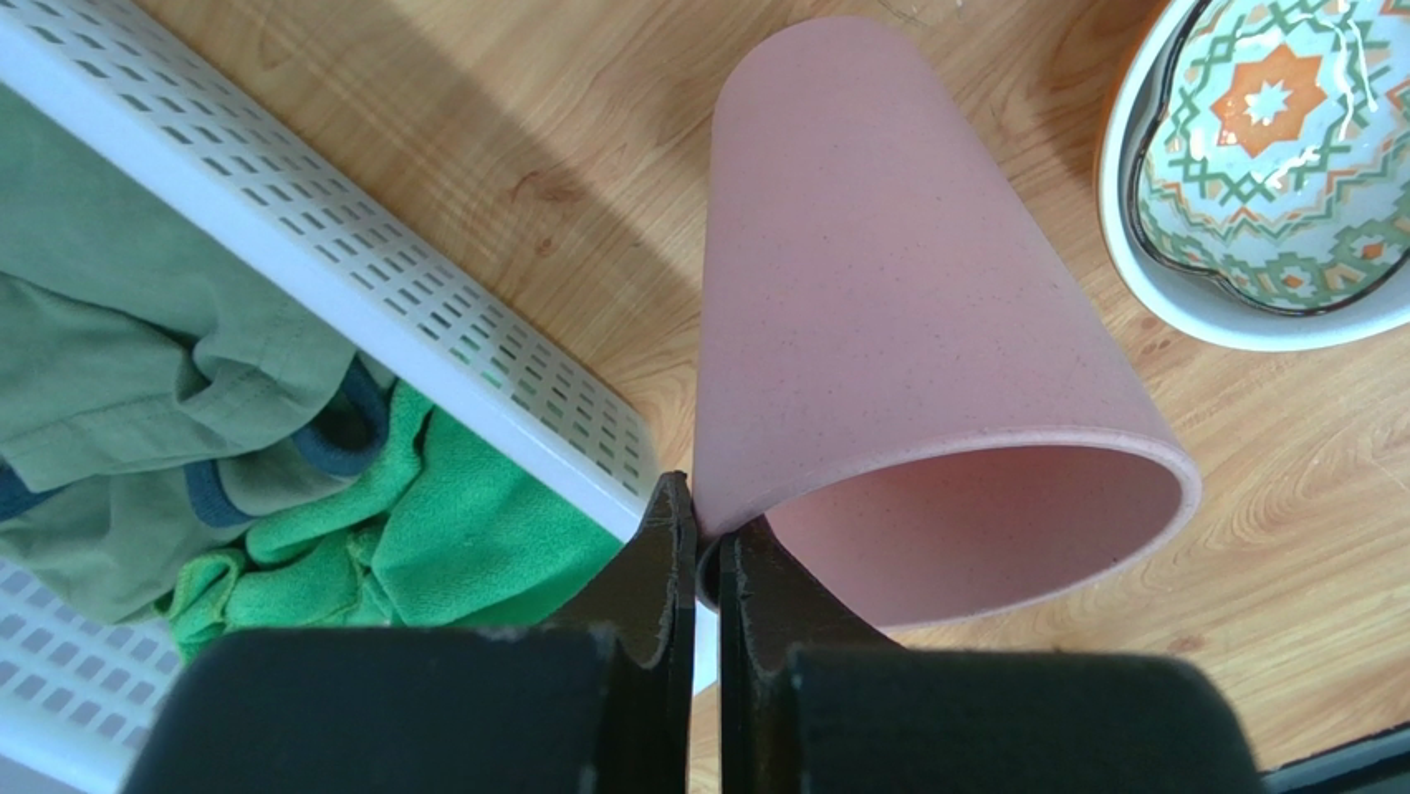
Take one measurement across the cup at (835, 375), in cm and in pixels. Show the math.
True size ≈ 7.5 cm
Opposite edges: (694, 468), (1045, 238)
Apparent size = sqrt((1045 - 694)^2 + (468 - 238)^2) = 420 px
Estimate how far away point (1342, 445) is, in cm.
27.5
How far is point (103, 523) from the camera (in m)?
0.263
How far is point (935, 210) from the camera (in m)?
0.124
